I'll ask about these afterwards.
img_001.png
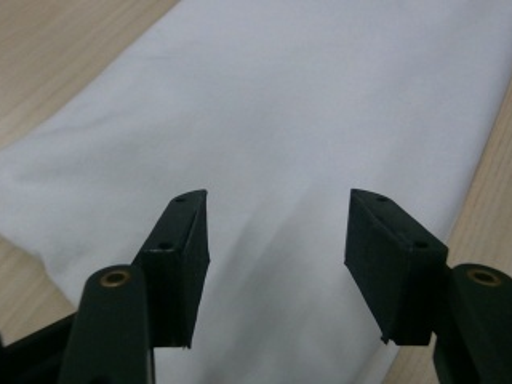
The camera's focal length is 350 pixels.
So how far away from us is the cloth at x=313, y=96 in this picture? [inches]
The depth is 7 inches.
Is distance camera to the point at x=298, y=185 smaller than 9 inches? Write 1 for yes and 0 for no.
1
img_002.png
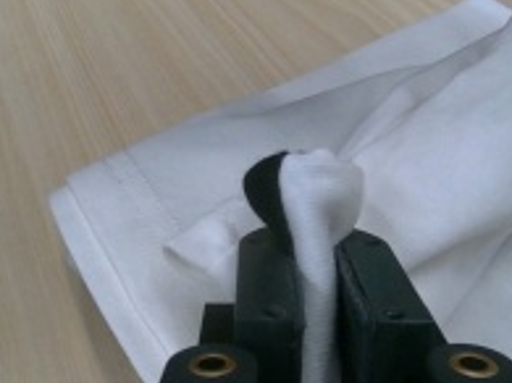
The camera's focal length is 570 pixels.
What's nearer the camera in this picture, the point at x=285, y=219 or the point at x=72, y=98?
It's the point at x=285, y=219.
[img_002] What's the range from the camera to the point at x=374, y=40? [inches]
Estimated at 10 inches.
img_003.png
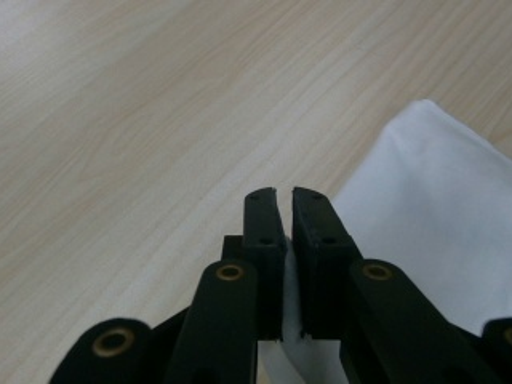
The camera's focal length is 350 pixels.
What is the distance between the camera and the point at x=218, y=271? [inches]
The camera is 3 inches from the point at x=218, y=271.
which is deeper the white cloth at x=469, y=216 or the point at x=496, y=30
The point at x=496, y=30 is further.
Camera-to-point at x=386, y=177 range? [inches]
I'd say 9 inches.
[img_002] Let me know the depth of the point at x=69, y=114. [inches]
The camera is 10 inches from the point at x=69, y=114.
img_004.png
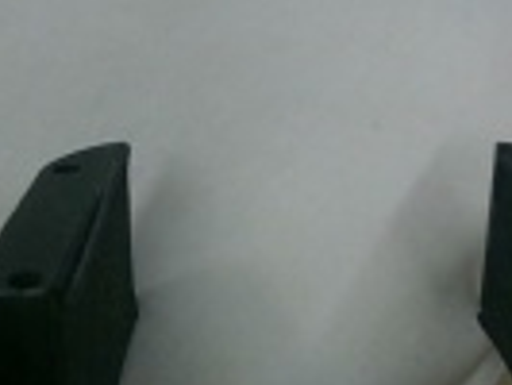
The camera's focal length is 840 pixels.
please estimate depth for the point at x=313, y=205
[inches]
Somewhere near 5 inches.
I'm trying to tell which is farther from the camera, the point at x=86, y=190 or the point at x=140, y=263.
The point at x=140, y=263 is further away.
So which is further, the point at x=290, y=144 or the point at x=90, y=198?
The point at x=290, y=144, by depth.
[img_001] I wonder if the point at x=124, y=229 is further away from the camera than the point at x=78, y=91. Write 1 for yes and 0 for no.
0
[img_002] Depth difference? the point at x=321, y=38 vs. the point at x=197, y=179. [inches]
Approximately 2 inches.
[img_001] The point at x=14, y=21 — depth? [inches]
Roughly 9 inches from the viewpoint.
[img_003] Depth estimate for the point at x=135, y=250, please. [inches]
It's 8 inches away.
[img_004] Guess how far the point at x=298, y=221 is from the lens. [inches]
Looks like 5 inches.
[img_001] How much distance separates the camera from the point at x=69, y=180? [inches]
Approximately 6 inches.
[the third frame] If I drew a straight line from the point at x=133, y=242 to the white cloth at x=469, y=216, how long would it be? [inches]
~8 inches
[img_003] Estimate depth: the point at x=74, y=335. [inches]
That's 8 inches.
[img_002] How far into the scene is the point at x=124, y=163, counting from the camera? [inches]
I'd estimate 9 inches.
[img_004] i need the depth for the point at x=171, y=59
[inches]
Depth: 5 inches.
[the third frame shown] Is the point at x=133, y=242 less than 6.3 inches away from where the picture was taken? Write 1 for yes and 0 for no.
0
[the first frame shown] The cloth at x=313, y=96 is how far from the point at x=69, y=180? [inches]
Close to 5 inches.
